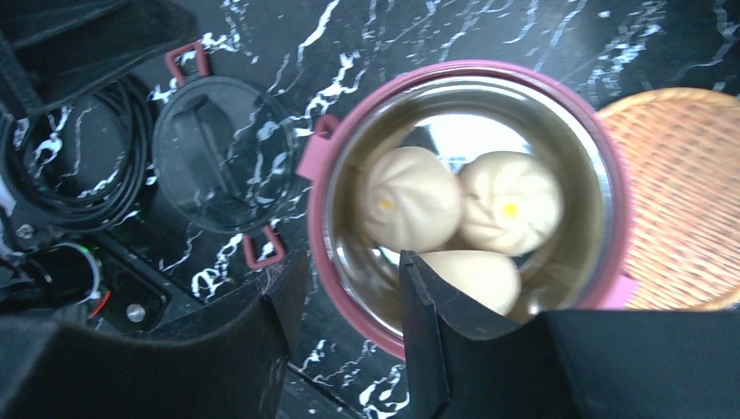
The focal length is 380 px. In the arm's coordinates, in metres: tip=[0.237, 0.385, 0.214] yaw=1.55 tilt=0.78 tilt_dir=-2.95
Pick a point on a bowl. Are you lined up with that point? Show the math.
Bowl: at (466, 108)
Going straight down, the gripper lands at: (374, 236)
Offset right in the picture ≈ 0.046 m
Offset up in the picture ≈ 0.065 m
Picture right, in the arm's axes = (cos(yaw), sin(yaw)) = (cos(1.55), sin(1.55)) = (0.021, 1.000)
Picture up, in the arm's axes = (-sin(yaw), cos(yaw)) = (-1.000, 0.021)
Move = offset right × picture right + offset up × picture up = 0.046 × (0.021, 1.000) + 0.065 × (-1.000, 0.021) = (-0.064, 0.047) m
Goal = tip + move = (0.237, 0.385) + (-0.064, 0.047) = (0.173, 0.432) m
Length of the move = √((-0.064)² + 0.047²) = 0.079 m
Lined up (within 0.02 m)? 0.079 ≥ 0.02, so no
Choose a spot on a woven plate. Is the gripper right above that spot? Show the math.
Woven plate: at (674, 126)
Going straight down, the gripper lands at: (374, 236)
Offset right in the picture ≈ 0.205 m
Offset up in the picture ≈ 0.068 m
Picture right, in the arm's axes = (cos(yaw), sin(yaw)) = (cos(1.55), sin(1.55)) = (0.021, 1.000)
Picture up, in the arm's axes = (-sin(yaw), cos(yaw)) = (-1.000, 0.021)
Move = offset right × picture right + offset up × picture up = 0.205 × (0.021, 1.000) + 0.068 × (-1.000, 0.021) = (-0.064, 0.206) m
Goal = tip + move = (0.237, 0.385) + (-0.064, 0.206) = (0.173, 0.591) m
Length of the move = √((-0.064)² + 0.206²) = 0.216 m
Lined up (within 0.02 m)? 0.216 ≥ 0.02, so no
